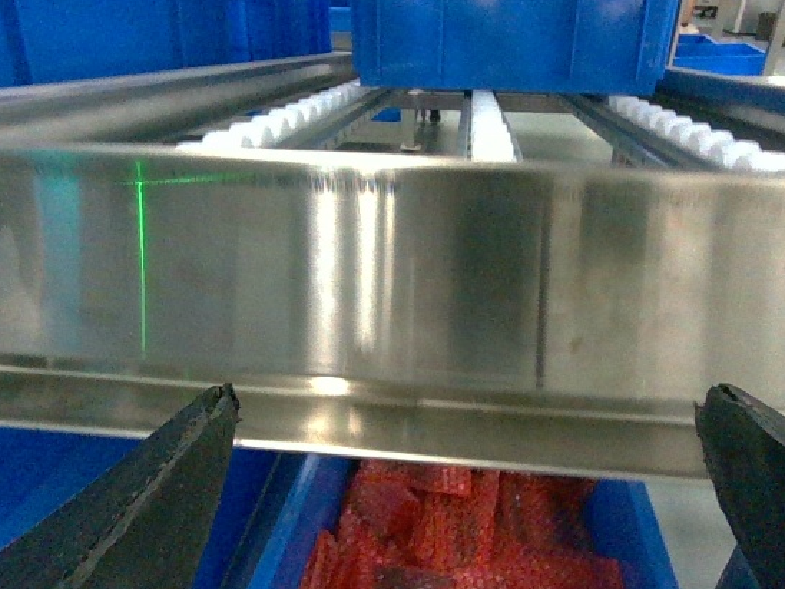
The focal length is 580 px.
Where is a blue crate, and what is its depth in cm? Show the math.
Location: (519, 0)
Opposite edges: (351, 5), (679, 5)
Apparent size = 679 - 351 = 328 px
Physical size ≈ 33.9 cm
Distance = focal length · physical size / apparent size = 580 · 33.9 / 328 = 59.9 cm
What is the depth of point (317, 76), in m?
0.706
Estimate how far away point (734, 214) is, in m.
0.161
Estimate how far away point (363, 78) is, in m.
0.647
